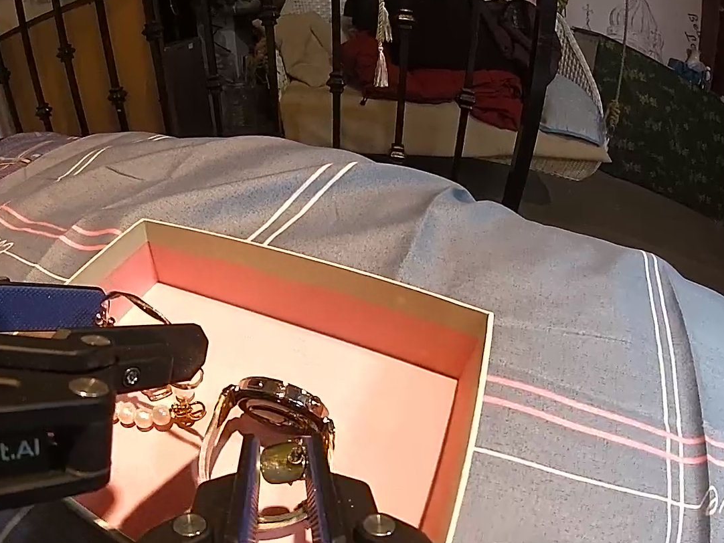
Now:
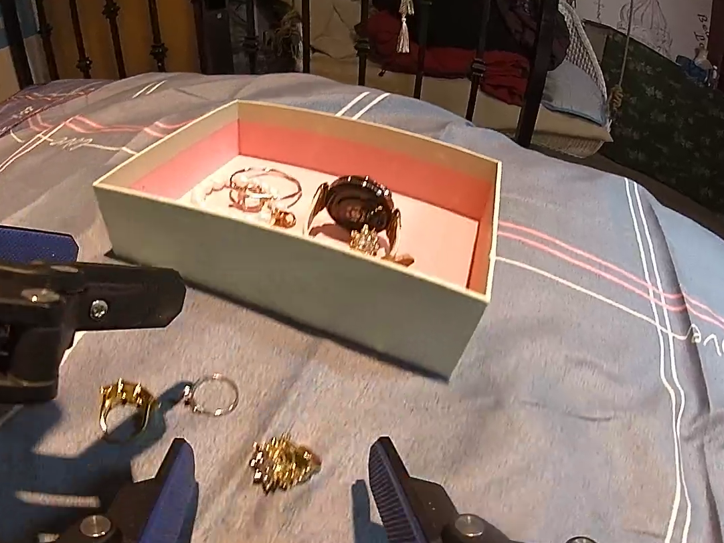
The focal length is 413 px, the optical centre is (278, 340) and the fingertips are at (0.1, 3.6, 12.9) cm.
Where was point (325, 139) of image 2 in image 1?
[256, 273]
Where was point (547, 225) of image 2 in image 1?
[548, 365]
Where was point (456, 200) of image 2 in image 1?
[428, 354]
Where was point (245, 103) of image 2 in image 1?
[155, 222]
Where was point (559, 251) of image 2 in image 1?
[560, 414]
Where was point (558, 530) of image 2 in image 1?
out of view
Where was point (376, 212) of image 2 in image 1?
[301, 427]
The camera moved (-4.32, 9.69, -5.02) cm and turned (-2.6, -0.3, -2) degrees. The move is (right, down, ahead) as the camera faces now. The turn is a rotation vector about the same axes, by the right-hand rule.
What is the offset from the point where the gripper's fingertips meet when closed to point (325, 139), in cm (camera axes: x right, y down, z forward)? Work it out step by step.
Same point in image 1: (256, 273)
Lens distortion: too large to triangulate
Depth by eye: about 26.7 cm
Right of the camera: about 3.4 cm
Down from the camera: about -14.3 cm
Offset = (right, down, depth) - fingertips = (3.4, -14.3, 26.7) - (0.1, 3.6, 12.9) = (3.3, -17.9, 13.8) cm
Between the fingers? no
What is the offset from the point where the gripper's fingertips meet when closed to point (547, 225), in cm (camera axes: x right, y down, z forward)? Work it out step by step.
Same point in image 1: (548, 365)
Lens distortion: too large to triangulate
Depth by eye: about 24.8 cm
Right of the camera: about 19.8 cm
Down from the camera: about -8.4 cm
Offset = (right, down, depth) - fingertips = (19.8, -8.4, 24.8) - (0.1, 3.6, 12.9) = (19.7, -12.0, 11.9) cm
Between the fingers? no
